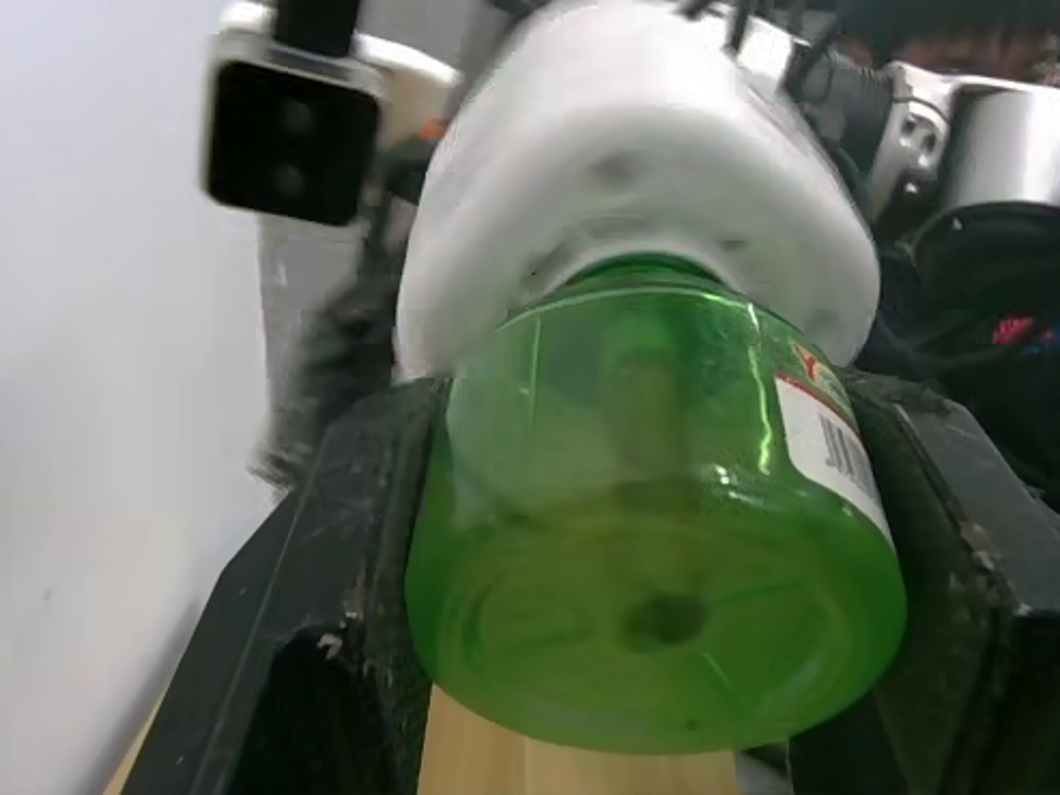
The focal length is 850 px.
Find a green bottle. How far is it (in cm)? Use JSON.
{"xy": [652, 570], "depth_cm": 6.7}
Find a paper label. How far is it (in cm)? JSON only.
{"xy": [828, 452], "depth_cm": 7.0}
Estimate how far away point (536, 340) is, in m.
0.079
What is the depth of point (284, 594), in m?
0.062
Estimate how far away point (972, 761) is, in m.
0.066
